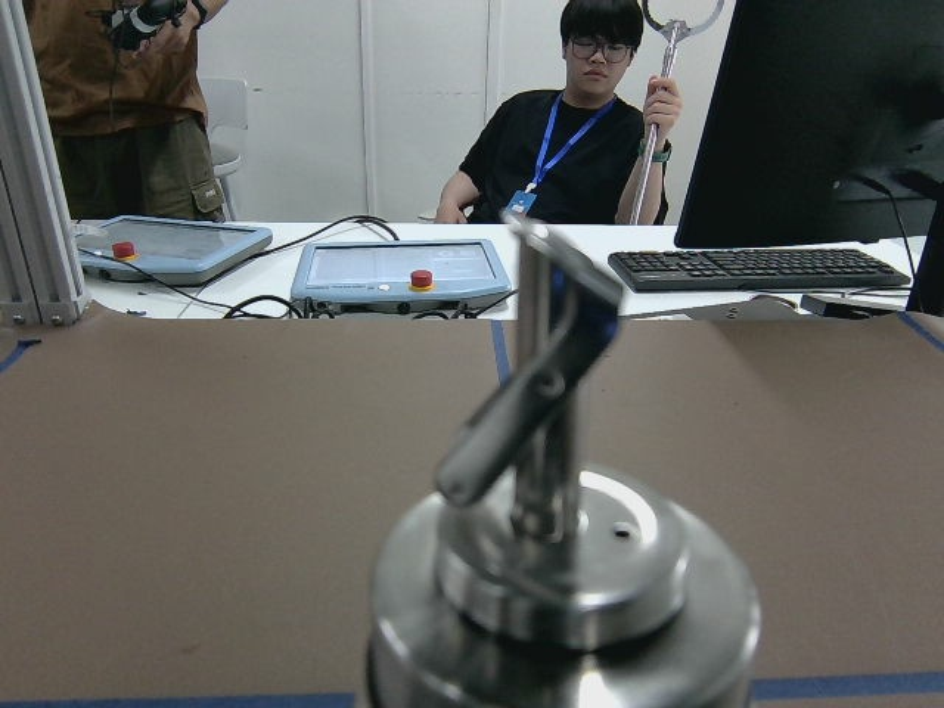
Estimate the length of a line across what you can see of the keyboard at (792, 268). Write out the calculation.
Real span ≈ 44.1 cm
Edge pixels: (615, 270), (893, 268)
Apparent span = sqrt((893 - 615)^2 + (270 - 268)^2) = 278 px
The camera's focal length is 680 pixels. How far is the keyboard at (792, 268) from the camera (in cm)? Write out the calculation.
Depth = focal length * real span / apparent span = 680 * 44.1 / 278 = 107.9 cm
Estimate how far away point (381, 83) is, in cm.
234.7
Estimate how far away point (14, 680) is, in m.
0.290
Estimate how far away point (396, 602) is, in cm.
16.7
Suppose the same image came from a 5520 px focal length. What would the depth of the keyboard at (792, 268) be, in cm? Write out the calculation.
Depth = focal length * real span / apparent span = 5520 * 44.1 / 278 = 875.7 cm
